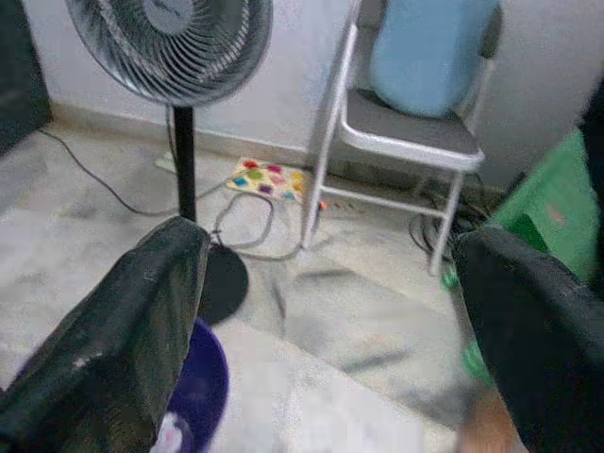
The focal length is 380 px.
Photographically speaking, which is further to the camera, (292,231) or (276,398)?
(292,231)

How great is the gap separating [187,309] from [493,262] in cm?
6.8

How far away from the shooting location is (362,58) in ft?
3.720

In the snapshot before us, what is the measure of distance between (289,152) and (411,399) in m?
0.900

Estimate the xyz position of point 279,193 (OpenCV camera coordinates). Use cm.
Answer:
(-7.8, -9.6, 129.3)

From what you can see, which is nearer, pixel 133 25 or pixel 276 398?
pixel 133 25

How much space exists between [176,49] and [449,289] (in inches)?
37.33

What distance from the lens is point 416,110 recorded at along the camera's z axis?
1030 mm

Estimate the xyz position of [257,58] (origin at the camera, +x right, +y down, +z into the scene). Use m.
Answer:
(-0.064, -0.228, 0.529)

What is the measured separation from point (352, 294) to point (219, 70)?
69.2cm

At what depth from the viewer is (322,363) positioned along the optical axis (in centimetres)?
87.9

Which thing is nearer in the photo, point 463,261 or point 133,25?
point 463,261

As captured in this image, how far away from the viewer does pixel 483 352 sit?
88 millimetres

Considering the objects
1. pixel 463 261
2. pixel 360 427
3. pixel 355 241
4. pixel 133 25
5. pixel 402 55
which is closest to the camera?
pixel 463 261

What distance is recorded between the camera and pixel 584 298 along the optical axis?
6.4 cm

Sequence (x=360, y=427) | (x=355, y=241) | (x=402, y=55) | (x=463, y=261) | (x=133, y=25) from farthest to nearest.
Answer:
(x=355, y=241) > (x=402, y=55) > (x=360, y=427) > (x=133, y=25) > (x=463, y=261)

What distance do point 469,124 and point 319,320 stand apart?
698 millimetres

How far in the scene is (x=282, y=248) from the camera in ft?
3.658

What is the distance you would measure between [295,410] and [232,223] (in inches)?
22.44

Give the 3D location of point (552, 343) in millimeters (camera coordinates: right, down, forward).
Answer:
(42, 21, 64)

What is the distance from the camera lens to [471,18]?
37.74 inches

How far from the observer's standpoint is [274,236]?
1.145m

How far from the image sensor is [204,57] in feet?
1.740
